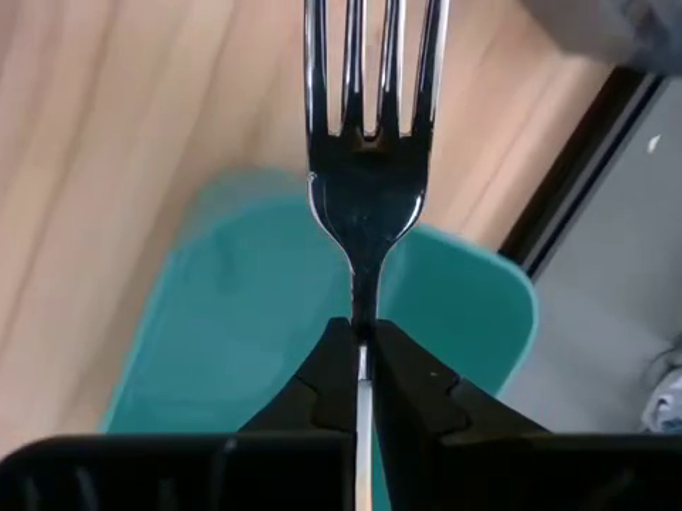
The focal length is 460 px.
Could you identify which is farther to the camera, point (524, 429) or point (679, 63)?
point (679, 63)

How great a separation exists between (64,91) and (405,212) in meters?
0.136

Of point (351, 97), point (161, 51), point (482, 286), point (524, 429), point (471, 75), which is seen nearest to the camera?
point (524, 429)

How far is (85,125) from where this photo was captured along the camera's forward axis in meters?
0.165

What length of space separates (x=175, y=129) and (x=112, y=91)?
0.082 feet

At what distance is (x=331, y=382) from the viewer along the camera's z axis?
0.239 feet

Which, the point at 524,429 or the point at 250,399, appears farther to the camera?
the point at 250,399

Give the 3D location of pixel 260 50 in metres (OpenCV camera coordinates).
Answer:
(-0.031, -0.079, 0.178)

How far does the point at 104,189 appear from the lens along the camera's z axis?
0.177 m

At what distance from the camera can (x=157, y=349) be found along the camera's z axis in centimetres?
21.3

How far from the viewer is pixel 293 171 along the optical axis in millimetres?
204

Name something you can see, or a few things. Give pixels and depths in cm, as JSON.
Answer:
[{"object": "teal bin", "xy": [228, 328], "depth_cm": 22.2}, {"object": "silver fork", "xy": [368, 185], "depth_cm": 9.4}]

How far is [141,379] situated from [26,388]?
0.155ft

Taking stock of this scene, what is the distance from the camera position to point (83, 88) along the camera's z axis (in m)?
0.160

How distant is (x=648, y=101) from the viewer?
245 millimetres

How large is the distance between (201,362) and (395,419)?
0.164m

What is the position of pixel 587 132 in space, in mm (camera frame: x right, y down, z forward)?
(132, -66, 252)

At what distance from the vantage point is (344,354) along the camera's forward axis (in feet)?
0.280
